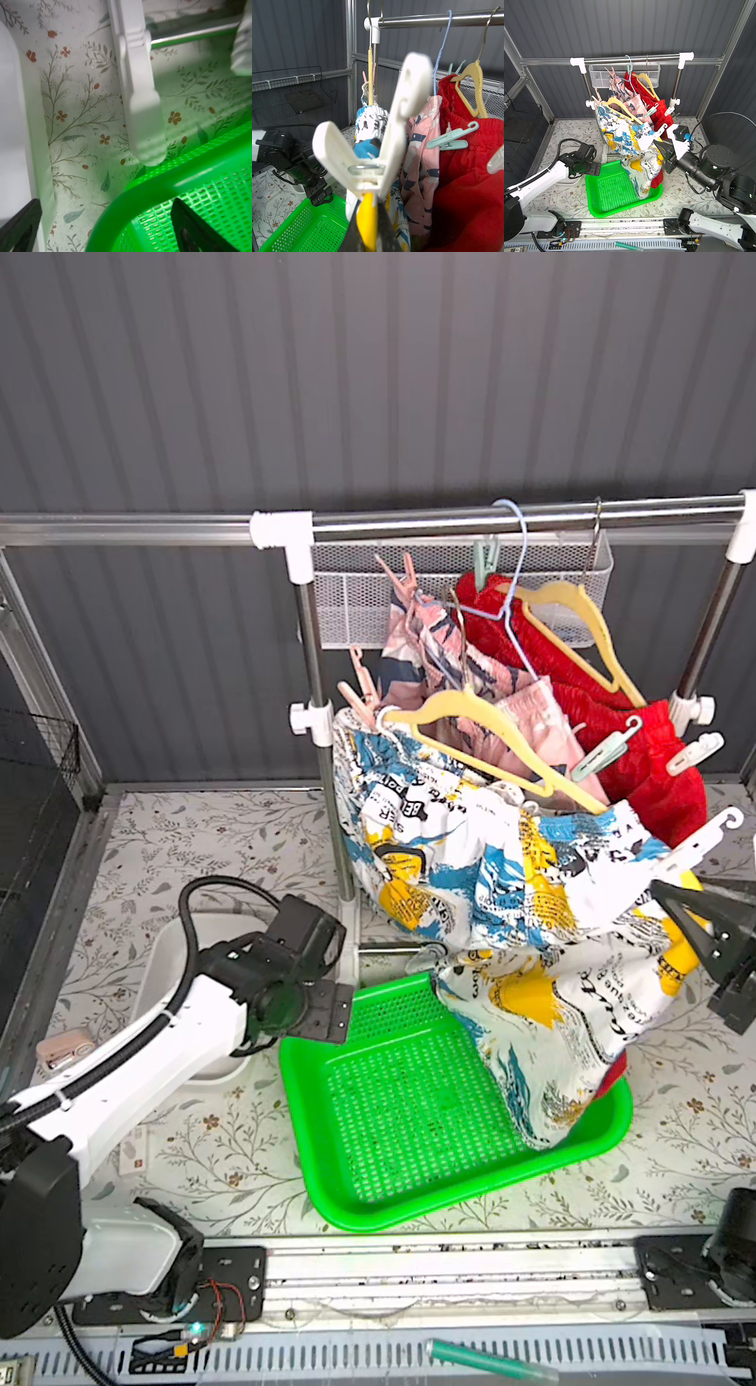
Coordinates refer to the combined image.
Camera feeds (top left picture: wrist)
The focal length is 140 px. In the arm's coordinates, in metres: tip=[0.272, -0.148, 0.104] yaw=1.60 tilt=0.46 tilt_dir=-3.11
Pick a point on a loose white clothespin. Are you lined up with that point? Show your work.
Loose white clothespin: at (139, 93)
Spot straight below the gripper: (105, 205)
Error right in the picture ≈ 0.033 m
Error up in the picture ≈ 0.079 m
Picture right, in the arm's axes = (cos(yaw), sin(yaw)) = (cos(1.60), sin(1.60)) = (-0.029, 1.000)
Picture up, in the arm's axes = (-sin(yaw), cos(yaw)) = (-1.000, -0.029)
Move = error right × picture right + error up × picture up = 0.033 × (-0.029, 1.000) + 0.079 × (-1.000, -0.029) = (-0.080, 0.031) m
New position = tip + move = (0.272, -0.148) + (-0.080, 0.031) = (0.192, -0.117) m
Length of the move = √((-0.080)² + 0.031²) = 0.086 m
Lined up (within 0.02 m)? 0.086 ≥ 0.02, so no
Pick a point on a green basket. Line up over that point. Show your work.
Green basket: at (220, 185)
Spot straight below the gripper: (105, 205)
Error right in the picture ≈ 0.143 m
Error up in the picture ≈ -0.020 m, ignoring height (the point only appears above the landing spot because of the viewpoint)
Picture right, in the arm's axes = (cos(yaw), sin(yaw)) = (cos(1.60), sin(1.60)) = (-0.029, 1.000)
Picture up, in the arm's axes = (-sin(yaw), cos(yaw)) = (-1.000, -0.029)
Move = error right × picture right + error up × picture up = 0.143 × (-0.029, 1.000) + (-0.020) × (-1.000, -0.029) = (0.016, 0.144) m
New position = tip + move = (0.272, -0.148) + (0.016, 0.144) = (0.288, -0.004) m
Length of the move = √(0.016² + 0.144²) = 0.145 m
Lined up already (within 0.02 m)? 0.145 ≥ 0.02, so no
